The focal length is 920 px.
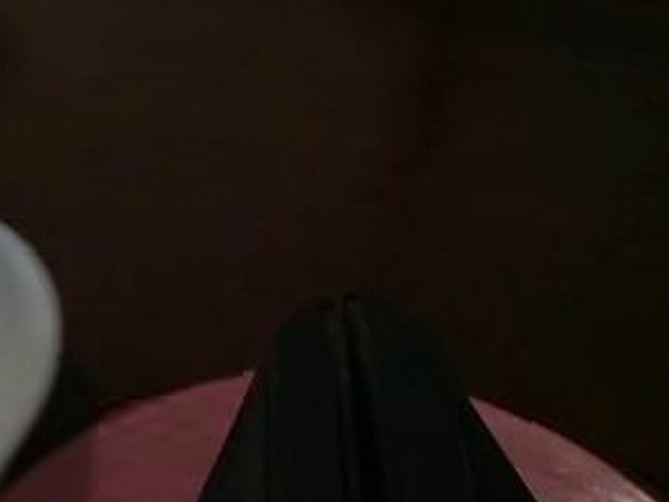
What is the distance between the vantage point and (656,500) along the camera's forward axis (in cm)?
26.9

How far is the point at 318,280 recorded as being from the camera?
337mm

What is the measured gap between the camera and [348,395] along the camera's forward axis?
0.083m

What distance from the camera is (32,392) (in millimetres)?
224
